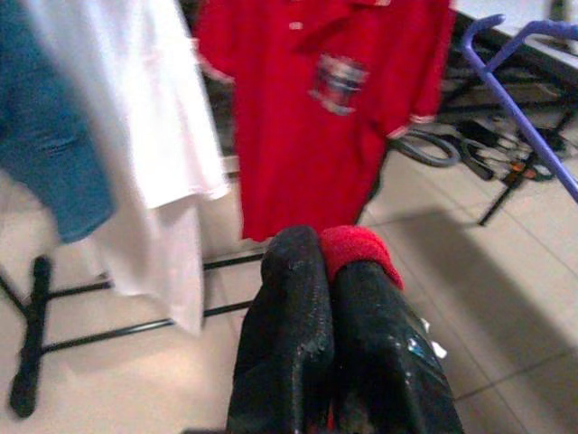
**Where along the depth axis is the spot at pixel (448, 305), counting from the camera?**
Approximately 39.7 in.

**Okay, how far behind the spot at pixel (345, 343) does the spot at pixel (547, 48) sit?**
Approximately 15.2 in.

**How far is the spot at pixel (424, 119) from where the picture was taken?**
Approximately 22.4 in.

